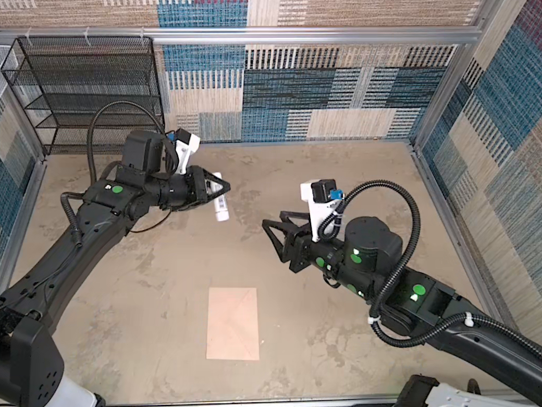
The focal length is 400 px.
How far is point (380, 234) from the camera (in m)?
0.516
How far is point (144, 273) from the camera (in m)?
0.966
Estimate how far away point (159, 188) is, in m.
0.666
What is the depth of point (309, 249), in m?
0.616
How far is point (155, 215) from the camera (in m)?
1.067
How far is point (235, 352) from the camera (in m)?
0.845
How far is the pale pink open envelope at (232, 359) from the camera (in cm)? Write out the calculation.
Endpoints: (205, 358), (259, 360)
True size: about 11.5 cm
Apparent size = sqrt((259 - 205)^2 + (360 - 358)^2) = 54 px
Distance from the camera = focal length * true size / apparent size = 400 * 11.5 / 54 = 85.2 cm
